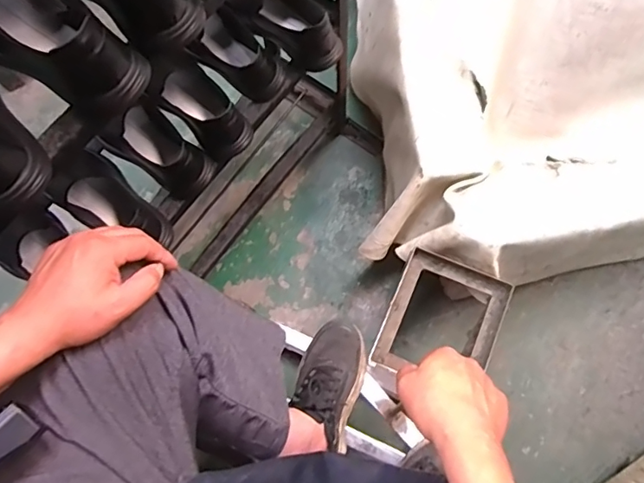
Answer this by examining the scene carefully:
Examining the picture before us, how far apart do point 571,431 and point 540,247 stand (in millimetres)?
465

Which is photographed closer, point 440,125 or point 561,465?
point 440,125

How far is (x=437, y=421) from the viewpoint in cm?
43.5

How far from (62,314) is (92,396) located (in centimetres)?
7.9

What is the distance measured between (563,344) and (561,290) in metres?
0.121

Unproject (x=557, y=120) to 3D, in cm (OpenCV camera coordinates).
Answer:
(42.2, -21.7, 89.3)

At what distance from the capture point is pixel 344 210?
4.046 feet

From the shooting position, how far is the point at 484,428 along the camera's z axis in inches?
16.60

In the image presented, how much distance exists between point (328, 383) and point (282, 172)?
20.90 inches

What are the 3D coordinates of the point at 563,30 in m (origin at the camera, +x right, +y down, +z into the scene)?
(0.410, -0.357, 0.837)

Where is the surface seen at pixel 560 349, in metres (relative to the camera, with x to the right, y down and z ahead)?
(0.529, 0.238, 1.123)

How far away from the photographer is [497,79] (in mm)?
933

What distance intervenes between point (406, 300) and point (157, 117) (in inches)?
20.19

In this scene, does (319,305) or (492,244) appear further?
(319,305)

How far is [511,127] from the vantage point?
0.922 meters

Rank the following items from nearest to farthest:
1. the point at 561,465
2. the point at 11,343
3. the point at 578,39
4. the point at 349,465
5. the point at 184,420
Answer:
the point at 11,343, the point at 184,420, the point at 349,465, the point at 578,39, the point at 561,465

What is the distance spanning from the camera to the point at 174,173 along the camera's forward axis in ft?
2.560

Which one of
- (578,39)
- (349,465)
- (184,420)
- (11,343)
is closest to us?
(11,343)

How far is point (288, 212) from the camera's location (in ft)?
4.051

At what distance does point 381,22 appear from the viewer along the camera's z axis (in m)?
1.064

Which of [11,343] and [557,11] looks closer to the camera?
[11,343]

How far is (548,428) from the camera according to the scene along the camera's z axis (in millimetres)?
1079

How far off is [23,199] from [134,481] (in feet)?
0.912
